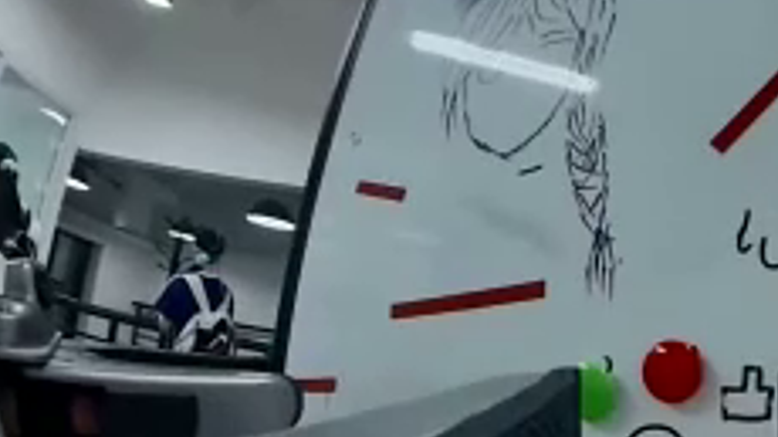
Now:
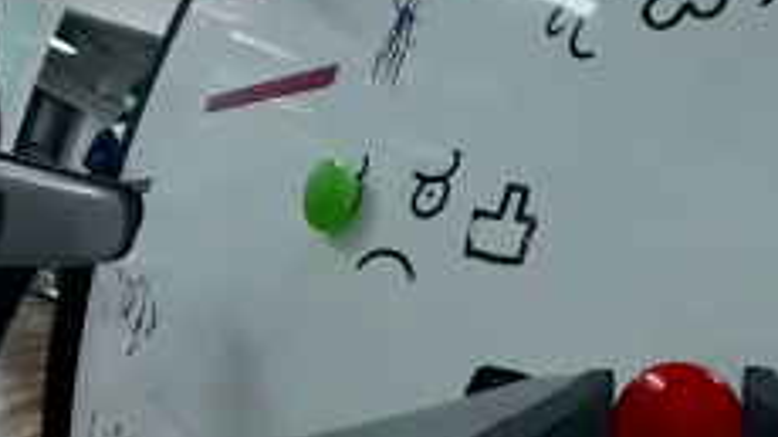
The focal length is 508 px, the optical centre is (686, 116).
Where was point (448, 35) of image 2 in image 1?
[647, 252]
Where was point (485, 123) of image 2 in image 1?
[709, 320]
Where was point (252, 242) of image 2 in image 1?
hidden
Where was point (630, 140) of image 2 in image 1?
out of view
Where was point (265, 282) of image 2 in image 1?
out of view
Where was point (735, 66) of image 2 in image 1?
out of view
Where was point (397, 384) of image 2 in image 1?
out of view
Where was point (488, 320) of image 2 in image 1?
out of view
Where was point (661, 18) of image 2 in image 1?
out of view
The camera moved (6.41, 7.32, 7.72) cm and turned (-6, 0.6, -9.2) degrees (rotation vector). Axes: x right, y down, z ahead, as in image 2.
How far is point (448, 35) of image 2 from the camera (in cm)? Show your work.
Match in image 1: (647, 252)
Lens distortion: too large to triangulate
Estimated depth ~ 19.2 cm
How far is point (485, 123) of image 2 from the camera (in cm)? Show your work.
Match in image 1: (709, 320)
Lens distortion: too large to triangulate
Estimated depth ~ 17.0 cm
